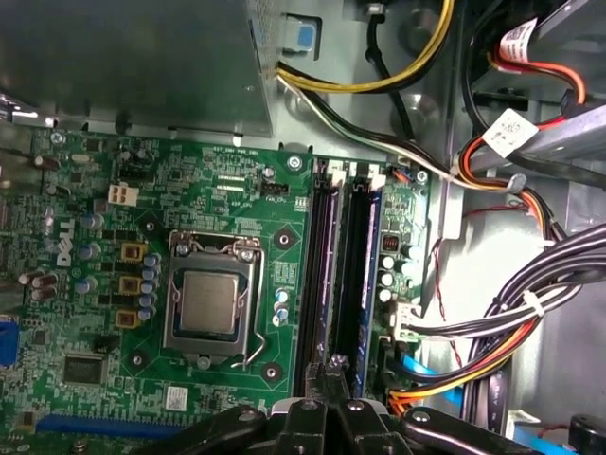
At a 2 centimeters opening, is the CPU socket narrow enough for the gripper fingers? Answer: No.
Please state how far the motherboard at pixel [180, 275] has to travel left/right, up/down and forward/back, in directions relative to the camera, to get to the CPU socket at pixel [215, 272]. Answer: 1.9 centimeters right, then 0.2 centimeters up, then 0.0 centimeters forward.
